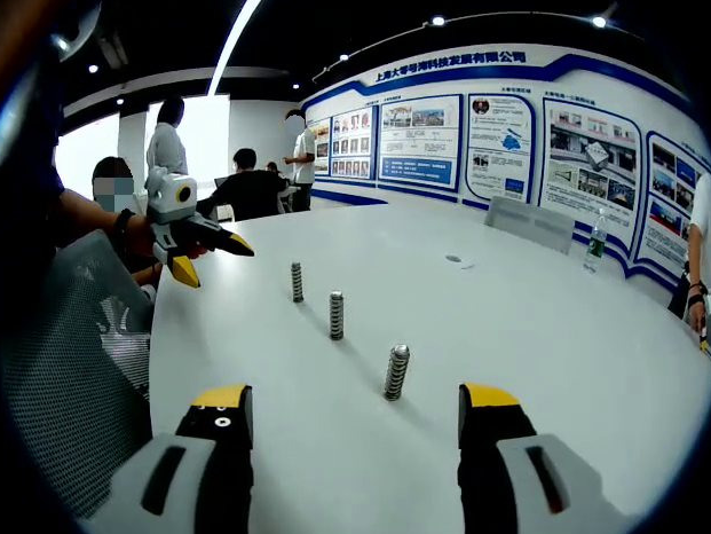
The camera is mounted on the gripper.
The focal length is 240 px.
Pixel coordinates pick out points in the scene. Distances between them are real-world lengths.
Question: How long would a straight line from the point at 474,379 to the point at 373,97 be?
Answer: Estimated: 330.5 cm.

Question: Estimate the extra distance from the camera to the point at 228,282 compared with the point at 396,311.
Answer: Around 5.5 cm, I think.

Question: Give me the depth of the point at 318,439.
Answer: 14.9 cm from the camera.

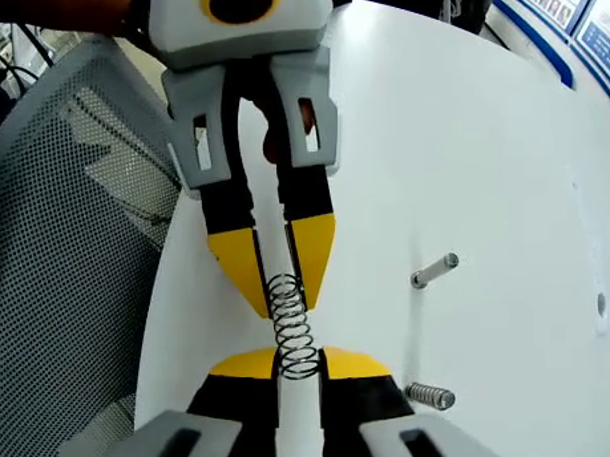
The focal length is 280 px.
Question: How long would a straight line from the point at 432,59 to the point at 106,218 be?
Answer: Estimated: 53.3 cm.

Question: Give me the depth of the point at 444,44.
Answer: 43.5 cm from the camera.

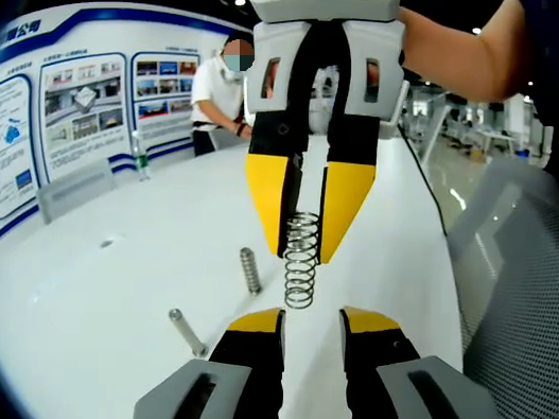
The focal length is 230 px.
Question: How long would a straight line from the point at 192,292 to the point at 266,296 be?
Answer: Estimated: 9.4 cm.

Question: Give me the depth of the point at 125,157.
Answer: 172.9 cm from the camera.

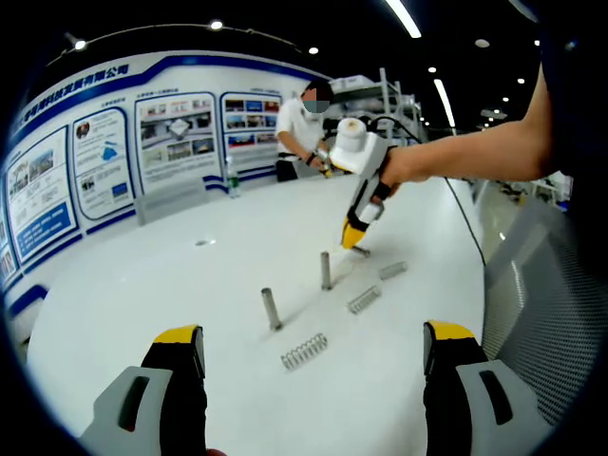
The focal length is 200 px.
Question: How long would a straight line from the point at 247,126 to the point at 403,256 be?
Answer: Estimated: 238.1 cm.

Question: Give me the depth of the point at 334,244.
Answer: 41.1 cm from the camera.

